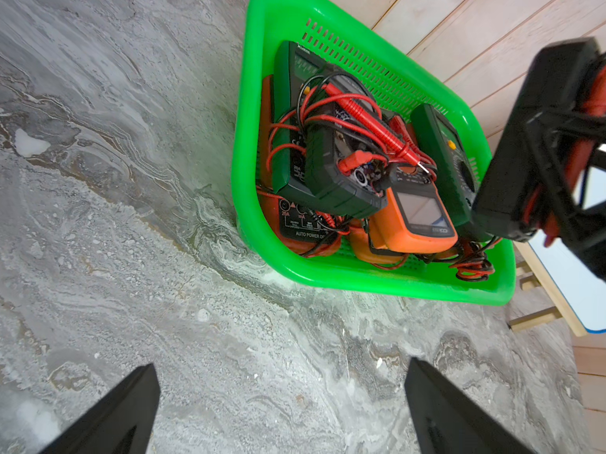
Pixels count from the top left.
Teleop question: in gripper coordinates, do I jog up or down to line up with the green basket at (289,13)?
Up
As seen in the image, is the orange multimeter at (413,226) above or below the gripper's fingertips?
Above
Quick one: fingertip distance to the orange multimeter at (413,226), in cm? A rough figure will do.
19 centimetres
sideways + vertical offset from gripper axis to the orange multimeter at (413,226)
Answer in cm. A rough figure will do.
Right 12 centimetres, then down 2 centimetres
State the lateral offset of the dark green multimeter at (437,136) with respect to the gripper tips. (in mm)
Right 181 millimetres
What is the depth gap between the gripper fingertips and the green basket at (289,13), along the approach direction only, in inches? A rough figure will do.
10 inches
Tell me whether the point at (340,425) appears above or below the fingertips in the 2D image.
Below
